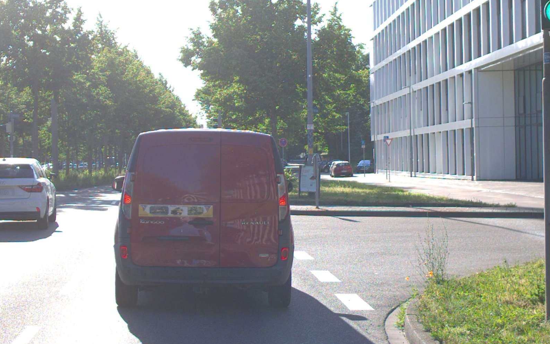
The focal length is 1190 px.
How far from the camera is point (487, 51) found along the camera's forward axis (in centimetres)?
6998

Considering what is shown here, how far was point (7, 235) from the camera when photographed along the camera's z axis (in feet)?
70.8

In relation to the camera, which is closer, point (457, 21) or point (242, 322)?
point (242, 322)

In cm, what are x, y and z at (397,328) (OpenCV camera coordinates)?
(109, 139, 1068)

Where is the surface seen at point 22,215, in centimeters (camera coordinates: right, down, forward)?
(-479, 82, 2253)

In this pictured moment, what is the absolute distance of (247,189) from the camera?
1104cm

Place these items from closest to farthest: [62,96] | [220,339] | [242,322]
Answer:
1. [220,339]
2. [242,322]
3. [62,96]

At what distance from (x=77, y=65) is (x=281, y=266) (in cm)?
4448

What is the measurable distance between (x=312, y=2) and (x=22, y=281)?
40919 millimetres

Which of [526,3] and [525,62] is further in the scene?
[525,62]

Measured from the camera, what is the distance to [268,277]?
35.9 ft

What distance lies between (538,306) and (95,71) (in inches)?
2177

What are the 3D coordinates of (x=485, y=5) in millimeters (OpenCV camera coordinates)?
(12238, -9620, 69513)

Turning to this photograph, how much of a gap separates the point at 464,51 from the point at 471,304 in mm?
65723

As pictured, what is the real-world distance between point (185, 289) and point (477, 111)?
63397mm

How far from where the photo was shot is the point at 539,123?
69743 mm

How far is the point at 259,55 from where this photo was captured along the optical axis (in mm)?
52969

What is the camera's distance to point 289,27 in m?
52.1

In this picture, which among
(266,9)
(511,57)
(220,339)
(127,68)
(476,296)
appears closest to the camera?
(220,339)

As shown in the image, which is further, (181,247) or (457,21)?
(457,21)

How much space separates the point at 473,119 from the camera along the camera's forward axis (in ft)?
241

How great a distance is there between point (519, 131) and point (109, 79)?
23907 millimetres

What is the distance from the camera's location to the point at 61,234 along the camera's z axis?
71.9 feet
